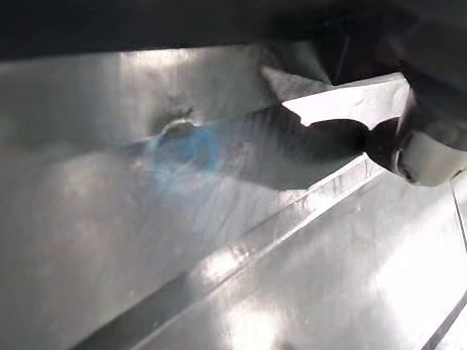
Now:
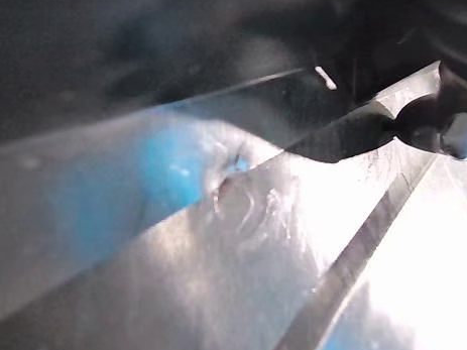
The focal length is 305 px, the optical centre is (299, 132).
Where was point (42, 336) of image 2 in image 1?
out of view
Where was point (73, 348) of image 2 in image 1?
out of view
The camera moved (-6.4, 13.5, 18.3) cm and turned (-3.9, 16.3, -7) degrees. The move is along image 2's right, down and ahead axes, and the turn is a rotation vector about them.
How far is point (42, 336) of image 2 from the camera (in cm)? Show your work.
In image 1: out of view, so can't triangulate
Depth ≈ 4.7 cm
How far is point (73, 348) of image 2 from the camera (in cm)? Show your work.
In image 1: out of view, so can't triangulate
Depth ≈ 4.9 cm
